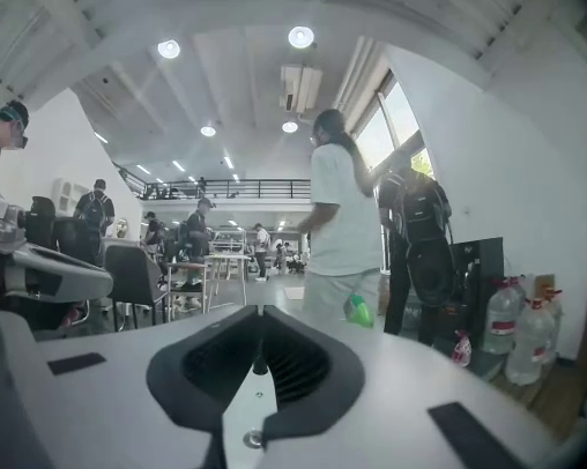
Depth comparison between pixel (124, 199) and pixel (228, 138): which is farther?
pixel (228, 138)
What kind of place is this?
It is a large indoor hall with white walls, a high ceiling and an upper balcony.
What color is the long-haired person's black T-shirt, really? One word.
White
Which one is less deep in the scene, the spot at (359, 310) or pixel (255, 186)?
the spot at (359, 310)
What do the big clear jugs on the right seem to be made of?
Clear plastic
